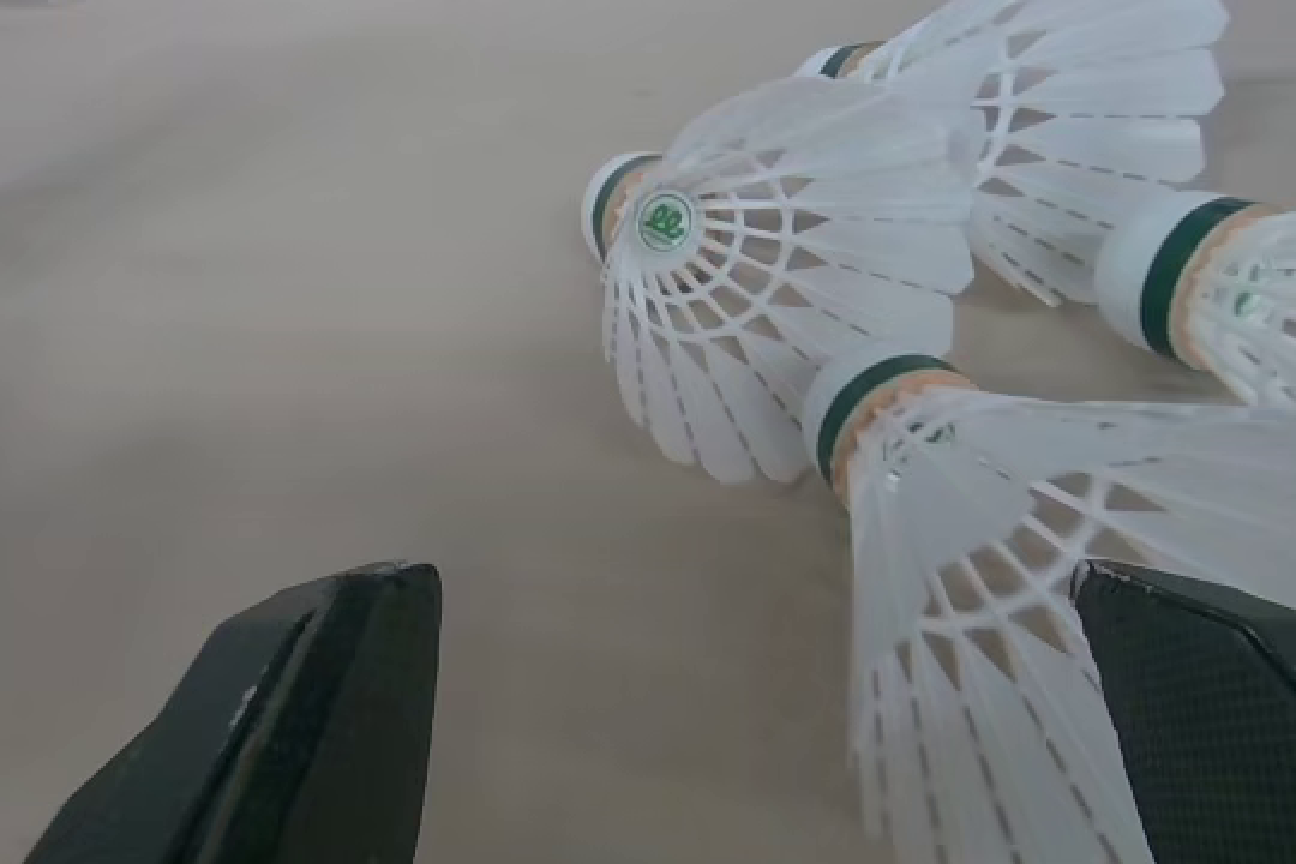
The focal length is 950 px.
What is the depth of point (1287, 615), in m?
0.074
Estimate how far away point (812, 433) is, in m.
0.145
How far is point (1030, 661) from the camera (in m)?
0.123
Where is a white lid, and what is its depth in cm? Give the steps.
Position in the image: (1124, 265)
Edges: (1111, 328), (1178, 189)
Apparent size = √((1178 − 1111)² + (328 − 189)²) = 154 px
Real size ≈ 2.3 cm
Depth = focal length × real size / apparent size = 950 × 2.3 / 154 = 14.2 cm
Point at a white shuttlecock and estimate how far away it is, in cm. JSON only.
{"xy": [1028, 805], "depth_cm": 11.3}
